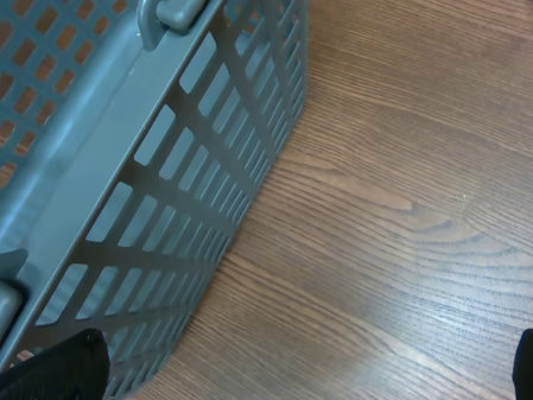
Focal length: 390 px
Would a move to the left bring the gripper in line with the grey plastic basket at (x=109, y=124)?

yes

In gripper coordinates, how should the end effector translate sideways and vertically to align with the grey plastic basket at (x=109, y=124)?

Move the gripper 0.065 m left and 0.043 m up.

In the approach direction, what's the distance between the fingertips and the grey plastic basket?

Around 0.059 m forward.

